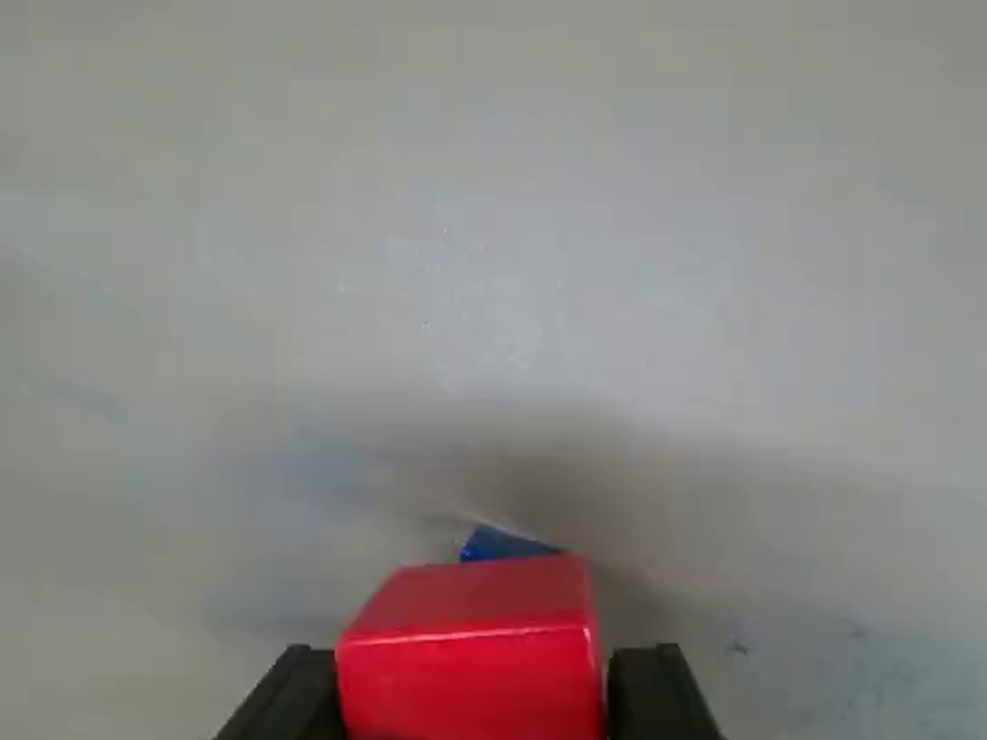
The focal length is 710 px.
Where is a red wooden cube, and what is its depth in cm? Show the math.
Position in the image: (470, 667)
Endpoints: (347, 726), (602, 705)
Size in the image = sqrt((602 - 347)^2 + (726 - 705)^2) = 256 px
Real size ≈ 4.6 cm
Distance = focal length * real size / size in the image = 710 * 4.6 / 256 = 12.8 cm
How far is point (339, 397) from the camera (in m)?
0.24
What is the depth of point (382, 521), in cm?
23.9
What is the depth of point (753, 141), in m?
0.23
